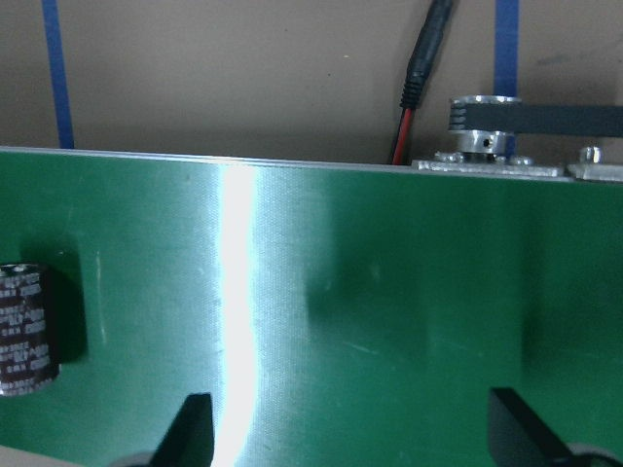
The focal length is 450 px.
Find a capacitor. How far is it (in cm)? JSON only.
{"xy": [29, 359], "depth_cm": 19.3}
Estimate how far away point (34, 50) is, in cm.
26.2
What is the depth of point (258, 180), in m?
0.17
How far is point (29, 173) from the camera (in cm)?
20.0
